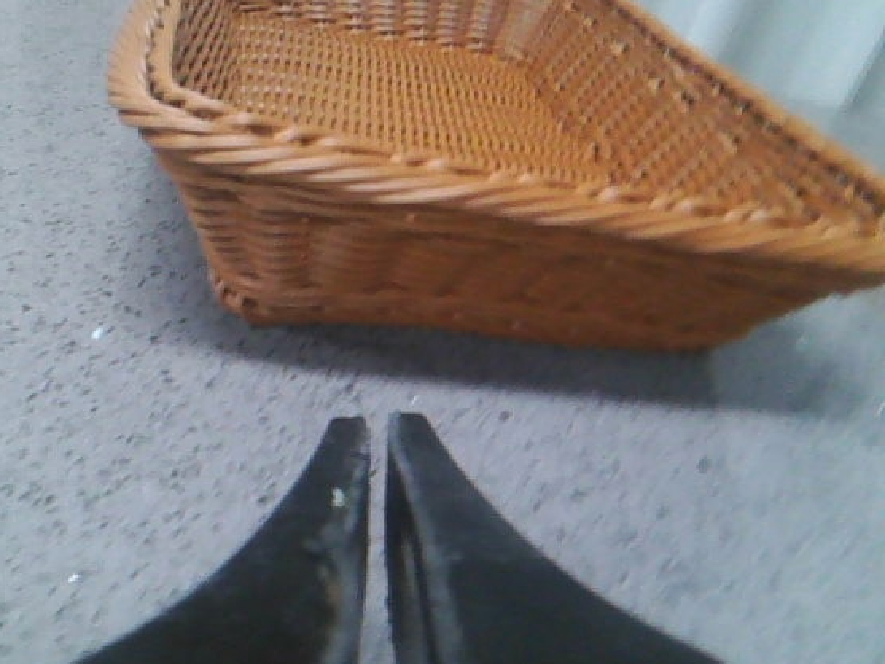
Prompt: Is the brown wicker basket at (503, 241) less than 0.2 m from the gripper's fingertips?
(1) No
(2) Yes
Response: (2) Yes

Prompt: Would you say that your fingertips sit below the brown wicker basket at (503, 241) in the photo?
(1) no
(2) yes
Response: (2) yes

